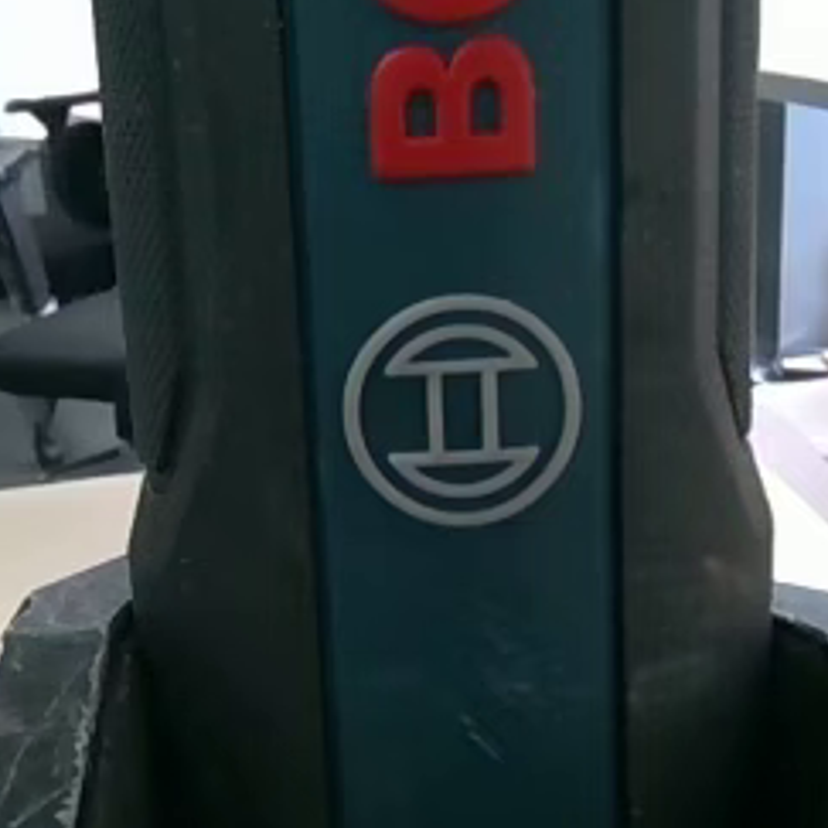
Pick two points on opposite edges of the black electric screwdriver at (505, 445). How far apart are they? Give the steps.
Real size ≈ 3.2 cm
Endpoints: (140, 450), (743, 443)
Apparent size = √((743 − 140)² + (450 − 443)²) = 603 px
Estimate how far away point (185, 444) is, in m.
0.069
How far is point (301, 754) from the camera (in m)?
0.071
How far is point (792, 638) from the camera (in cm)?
7.6
